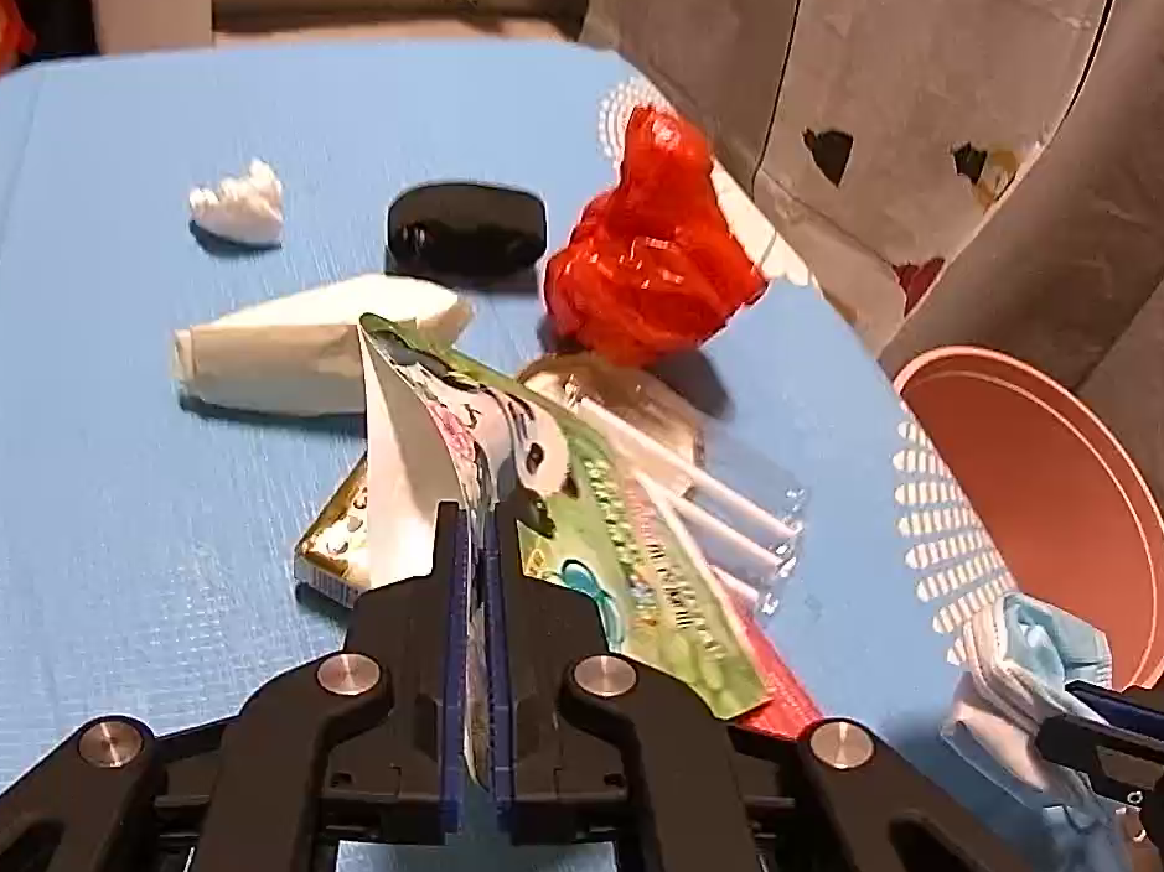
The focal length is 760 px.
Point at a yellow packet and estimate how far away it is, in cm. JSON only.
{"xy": [342, 531], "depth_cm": 21.1}
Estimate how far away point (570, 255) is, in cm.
28.3
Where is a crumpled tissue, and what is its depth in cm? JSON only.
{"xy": [238, 202], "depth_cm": 31.4}
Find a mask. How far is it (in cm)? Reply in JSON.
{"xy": [1034, 655], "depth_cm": 15.9}
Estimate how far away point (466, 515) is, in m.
0.119
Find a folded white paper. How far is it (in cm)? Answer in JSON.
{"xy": [316, 343], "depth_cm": 24.7}
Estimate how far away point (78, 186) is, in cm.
34.2
